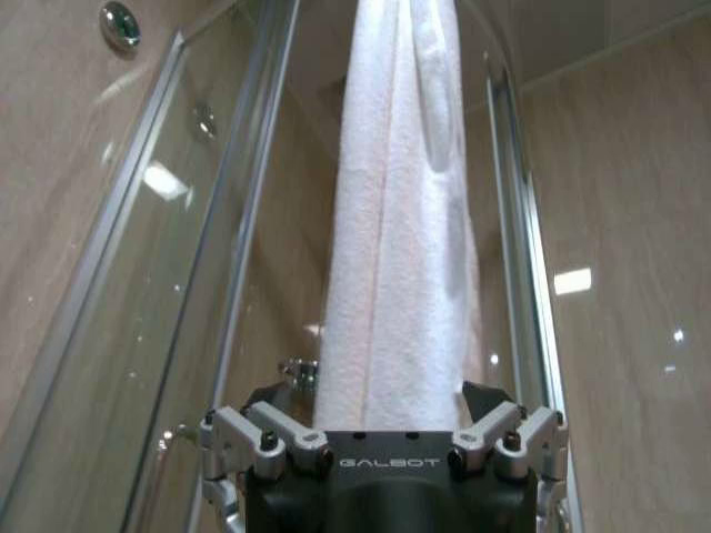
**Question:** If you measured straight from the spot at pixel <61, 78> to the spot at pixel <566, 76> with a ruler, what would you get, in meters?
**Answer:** 1.613

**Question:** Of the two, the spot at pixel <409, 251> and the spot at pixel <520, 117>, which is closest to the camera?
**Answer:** spot at pixel <409, 251>

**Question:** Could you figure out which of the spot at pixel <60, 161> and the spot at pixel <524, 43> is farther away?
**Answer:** spot at pixel <524, 43>

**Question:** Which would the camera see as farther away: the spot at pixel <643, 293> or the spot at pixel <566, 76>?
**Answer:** spot at pixel <566, 76>

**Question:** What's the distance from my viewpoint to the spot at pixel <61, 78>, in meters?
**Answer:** 0.793

